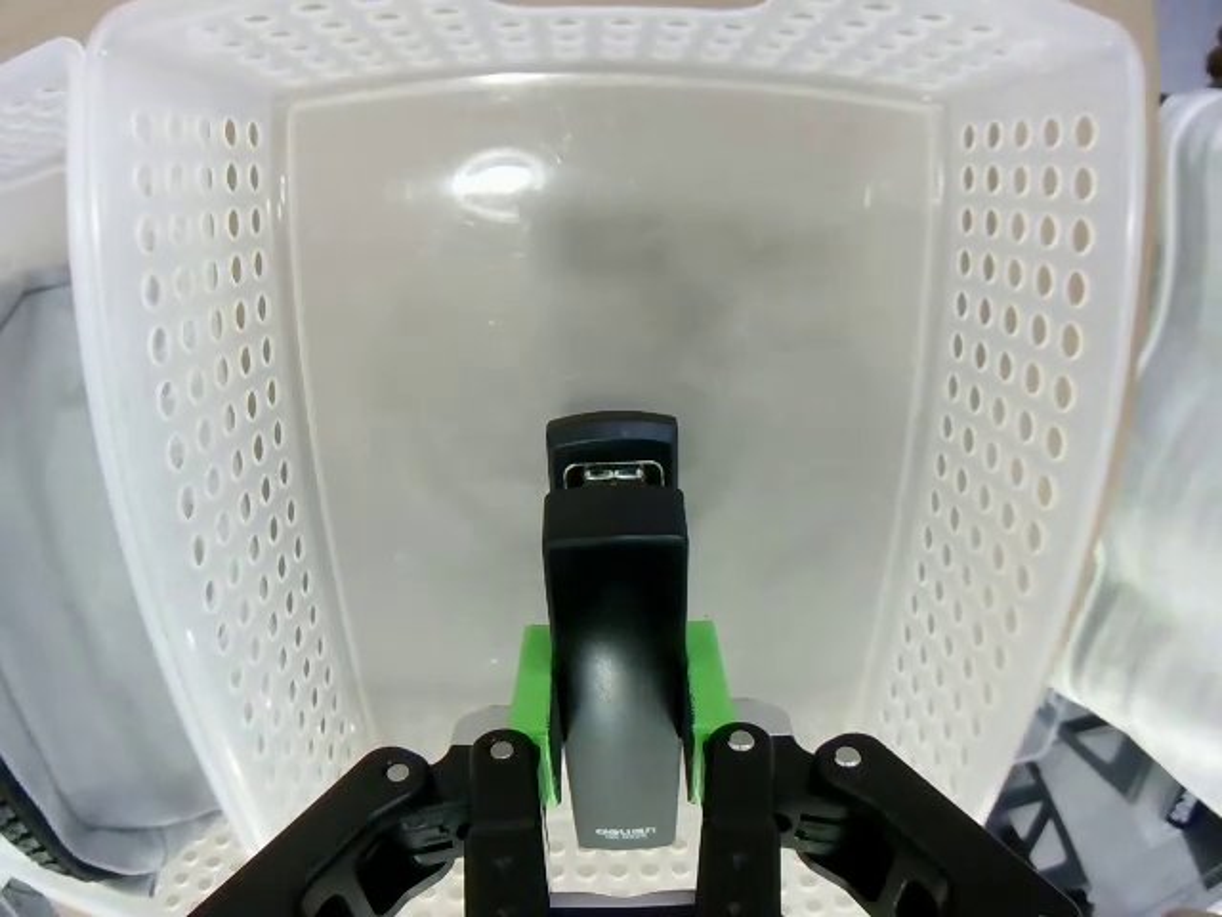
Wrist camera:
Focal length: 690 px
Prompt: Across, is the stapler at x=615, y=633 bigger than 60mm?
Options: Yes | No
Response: No

